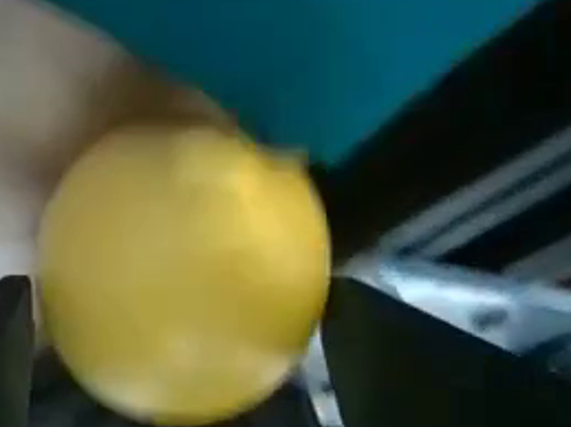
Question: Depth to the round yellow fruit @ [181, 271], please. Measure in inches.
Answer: I'd say 3.6 in.

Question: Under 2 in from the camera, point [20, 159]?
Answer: No.

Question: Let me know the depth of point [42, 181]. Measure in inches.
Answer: Roughly 4.6 in.

